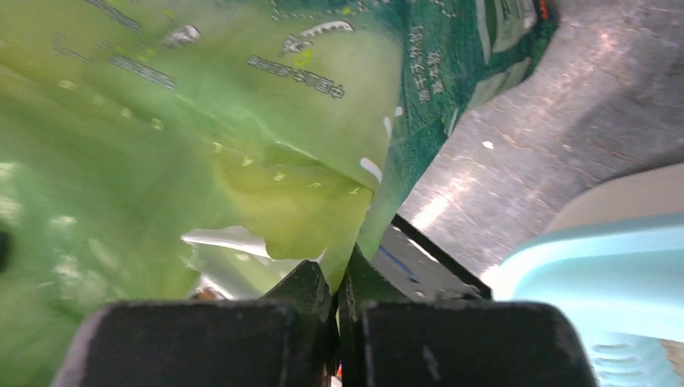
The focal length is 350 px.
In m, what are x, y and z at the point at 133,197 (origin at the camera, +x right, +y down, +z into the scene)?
(-0.081, 0.001, 0.135)

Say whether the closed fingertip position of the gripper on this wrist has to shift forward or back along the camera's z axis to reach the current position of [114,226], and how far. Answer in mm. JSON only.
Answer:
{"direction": "back", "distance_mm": 18}

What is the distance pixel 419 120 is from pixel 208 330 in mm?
114

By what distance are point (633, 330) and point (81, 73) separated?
265mm

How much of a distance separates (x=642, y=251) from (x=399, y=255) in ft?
1.028

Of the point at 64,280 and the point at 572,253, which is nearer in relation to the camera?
the point at 64,280

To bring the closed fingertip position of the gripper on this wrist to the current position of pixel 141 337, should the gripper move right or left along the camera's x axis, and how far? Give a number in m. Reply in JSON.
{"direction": "left", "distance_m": 0.016}

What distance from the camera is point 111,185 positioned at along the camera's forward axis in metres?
0.133

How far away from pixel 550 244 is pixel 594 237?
0.075ft

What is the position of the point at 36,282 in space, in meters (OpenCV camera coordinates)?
(-0.107, 0.031, 0.121)

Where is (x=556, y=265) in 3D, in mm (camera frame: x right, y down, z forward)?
(120, 40, 191)

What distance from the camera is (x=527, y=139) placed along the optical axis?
0.854 feet

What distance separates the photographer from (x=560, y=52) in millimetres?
212

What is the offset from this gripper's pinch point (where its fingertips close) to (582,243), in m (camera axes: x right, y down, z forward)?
(0.126, 0.007, 0.028)

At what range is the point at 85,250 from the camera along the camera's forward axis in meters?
0.128

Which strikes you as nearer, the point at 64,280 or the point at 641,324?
the point at 64,280

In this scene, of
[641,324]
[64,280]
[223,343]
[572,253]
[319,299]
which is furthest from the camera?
[572,253]

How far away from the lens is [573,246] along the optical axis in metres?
0.181

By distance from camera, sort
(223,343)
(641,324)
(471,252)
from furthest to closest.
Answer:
(471,252) > (641,324) > (223,343)

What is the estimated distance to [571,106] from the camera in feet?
0.747

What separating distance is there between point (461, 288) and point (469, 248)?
0.251ft

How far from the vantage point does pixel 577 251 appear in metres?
0.181

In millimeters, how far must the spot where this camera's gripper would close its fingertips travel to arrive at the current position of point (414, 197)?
241

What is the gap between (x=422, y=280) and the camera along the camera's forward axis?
1.522 ft

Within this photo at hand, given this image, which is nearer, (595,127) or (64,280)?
(64,280)

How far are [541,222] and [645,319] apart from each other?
0.153 meters

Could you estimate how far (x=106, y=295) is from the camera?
12.8 centimetres
